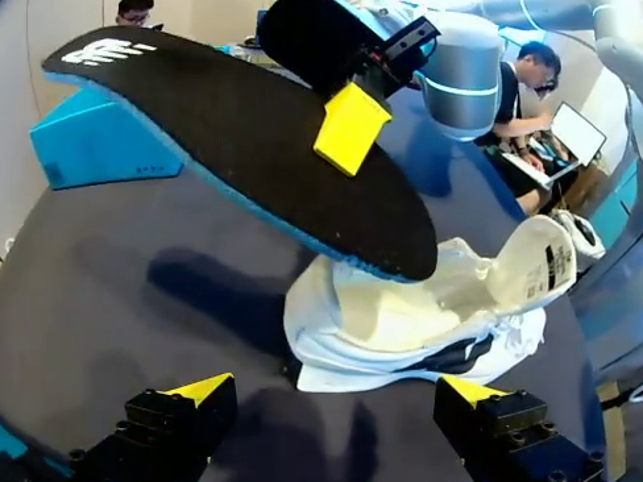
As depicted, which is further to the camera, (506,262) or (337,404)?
(337,404)

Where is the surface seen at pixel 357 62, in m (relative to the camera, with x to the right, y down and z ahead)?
(0.021, -0.114, 0.150)

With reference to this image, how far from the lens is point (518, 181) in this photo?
1.04 metres

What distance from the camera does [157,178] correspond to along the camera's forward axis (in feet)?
1.23

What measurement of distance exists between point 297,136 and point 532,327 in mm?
268

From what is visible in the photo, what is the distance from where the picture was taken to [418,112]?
2.316 feet

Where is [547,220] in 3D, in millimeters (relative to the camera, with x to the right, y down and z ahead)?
(153, -19, 145)

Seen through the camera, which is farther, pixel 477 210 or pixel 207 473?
pixel 477 210

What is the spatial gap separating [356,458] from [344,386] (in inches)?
2.62

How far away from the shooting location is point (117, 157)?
13.05 inches

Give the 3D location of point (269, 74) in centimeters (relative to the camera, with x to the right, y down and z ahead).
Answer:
(-2.6, -8.0, 11.5)

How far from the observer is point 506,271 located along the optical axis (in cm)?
18.9

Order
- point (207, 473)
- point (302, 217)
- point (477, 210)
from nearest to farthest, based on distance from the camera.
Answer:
point (302, 217), point (207, 473), point (477, 210)

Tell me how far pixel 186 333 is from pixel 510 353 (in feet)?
1.02

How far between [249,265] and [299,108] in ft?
0.69

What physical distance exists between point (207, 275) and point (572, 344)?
1.684 ft

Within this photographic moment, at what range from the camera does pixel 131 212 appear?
12.71 inches

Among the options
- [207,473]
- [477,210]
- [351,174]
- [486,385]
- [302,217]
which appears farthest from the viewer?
[477,210]

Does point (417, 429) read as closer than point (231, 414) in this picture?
No

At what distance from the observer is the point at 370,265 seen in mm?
97

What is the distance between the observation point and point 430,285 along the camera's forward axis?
0.23 m

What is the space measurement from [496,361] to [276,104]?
264mm

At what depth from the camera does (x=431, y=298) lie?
243 millimetres
